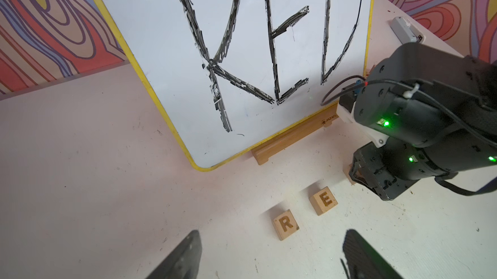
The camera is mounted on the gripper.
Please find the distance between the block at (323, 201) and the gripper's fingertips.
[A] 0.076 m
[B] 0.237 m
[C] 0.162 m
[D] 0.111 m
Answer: B
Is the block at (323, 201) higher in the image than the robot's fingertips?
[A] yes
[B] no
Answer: A
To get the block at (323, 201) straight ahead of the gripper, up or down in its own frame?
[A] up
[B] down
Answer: B
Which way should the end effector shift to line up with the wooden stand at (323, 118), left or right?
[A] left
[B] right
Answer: B
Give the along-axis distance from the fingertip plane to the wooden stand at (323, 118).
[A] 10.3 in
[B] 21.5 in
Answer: A
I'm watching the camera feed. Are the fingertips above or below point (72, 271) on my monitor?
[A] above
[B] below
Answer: A
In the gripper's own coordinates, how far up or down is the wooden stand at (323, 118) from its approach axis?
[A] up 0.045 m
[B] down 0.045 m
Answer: B
